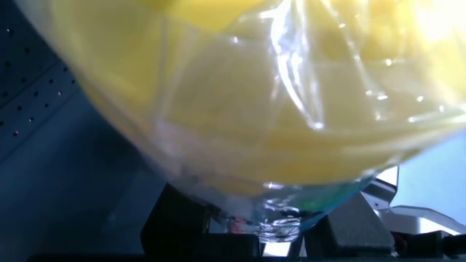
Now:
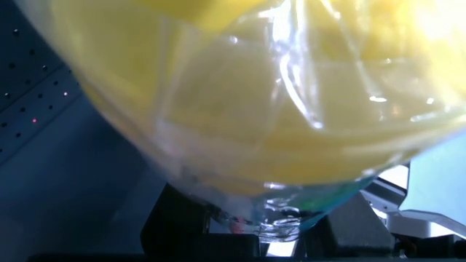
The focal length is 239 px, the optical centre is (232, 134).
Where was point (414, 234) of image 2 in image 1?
[405, 231]
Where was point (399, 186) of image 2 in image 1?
[390, 183]
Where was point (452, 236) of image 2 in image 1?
[440, 233]
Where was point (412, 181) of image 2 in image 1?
[403, 178]
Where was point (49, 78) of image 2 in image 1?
[45, 77]
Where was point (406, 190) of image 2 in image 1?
[396, 187]
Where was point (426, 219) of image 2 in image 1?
[416, 215]
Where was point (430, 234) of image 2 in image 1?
[420, 230]
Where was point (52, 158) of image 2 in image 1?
[48, 156]
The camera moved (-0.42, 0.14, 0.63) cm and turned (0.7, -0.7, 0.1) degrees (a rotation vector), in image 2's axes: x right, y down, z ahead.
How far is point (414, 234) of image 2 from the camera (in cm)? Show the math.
Match in image 1: (405, 231)
Lens distortion: small
Corrected for the turn = (405, 231) rotated by (-0.7, 0.7, -0.1) degrees = (411, 235)
Disparity in x = 411 - 414 = -3 px, too small to triangulate
Depth by eye: about 41.9 cm
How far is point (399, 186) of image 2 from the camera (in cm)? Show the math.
Match in image 1: (390, 183)
Lens distortion: small
Corrected for the turn = (390, 183) rotated by (-0.7, 0.7, -0.1) degrees = (395, 186)
Disparity in x = 395 - 399 = -4 px, too small to triangulate
Depth by eye: about 48.9 cm
